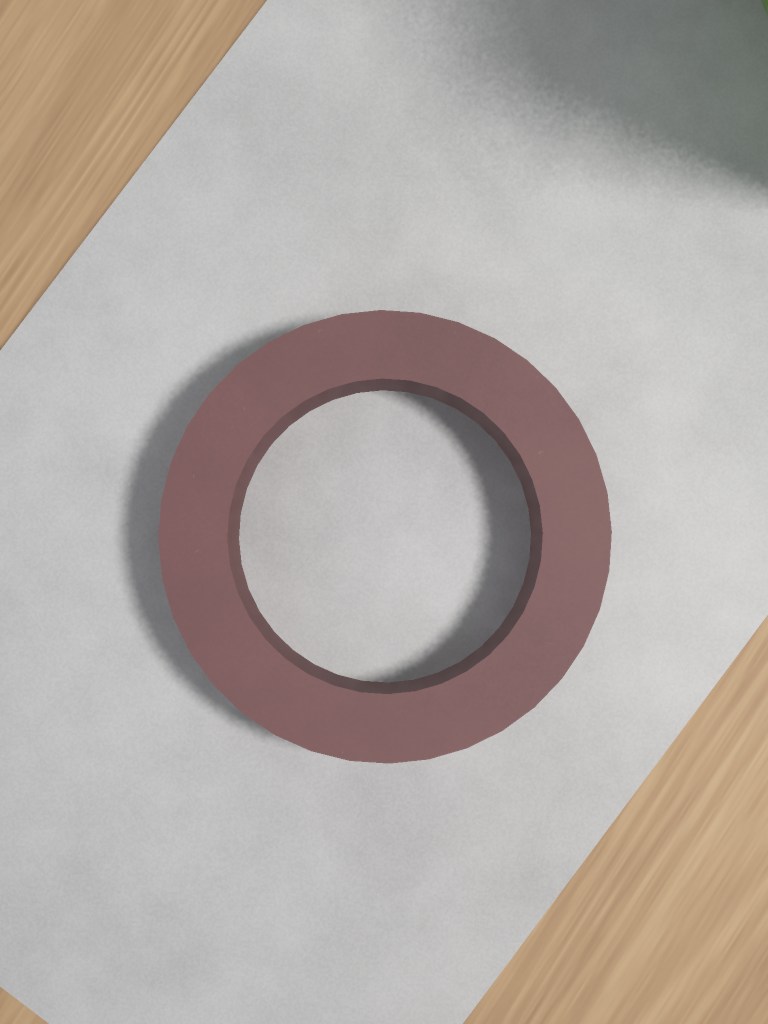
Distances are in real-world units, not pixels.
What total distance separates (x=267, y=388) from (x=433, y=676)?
8.4 centimetres

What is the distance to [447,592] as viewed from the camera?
0.321 meters

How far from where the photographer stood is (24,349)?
32.2cm

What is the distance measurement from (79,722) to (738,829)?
0.569ft

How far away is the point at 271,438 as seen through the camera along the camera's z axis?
0.313 m

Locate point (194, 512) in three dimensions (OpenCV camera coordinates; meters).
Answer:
(-0.046, 0.000, 0.297)

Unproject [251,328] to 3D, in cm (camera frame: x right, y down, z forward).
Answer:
(-3.5, -4.8, 32.2)

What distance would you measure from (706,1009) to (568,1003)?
36 mm

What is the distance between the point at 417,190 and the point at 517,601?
0.110 meters

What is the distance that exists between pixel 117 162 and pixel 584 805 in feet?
0.682

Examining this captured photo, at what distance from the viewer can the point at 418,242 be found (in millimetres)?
323

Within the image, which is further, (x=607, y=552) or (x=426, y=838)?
(x=426, y=838)

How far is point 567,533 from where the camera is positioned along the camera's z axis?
0.975 ft

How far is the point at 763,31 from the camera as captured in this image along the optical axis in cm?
32.4

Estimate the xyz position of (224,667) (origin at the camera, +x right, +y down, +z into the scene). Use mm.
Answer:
(-38, 37, 297)

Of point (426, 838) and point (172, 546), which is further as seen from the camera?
point (426, 838)

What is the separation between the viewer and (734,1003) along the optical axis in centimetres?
32.0

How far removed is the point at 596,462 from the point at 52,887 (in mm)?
176

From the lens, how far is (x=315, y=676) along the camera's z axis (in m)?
0.298

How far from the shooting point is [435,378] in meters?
0.298
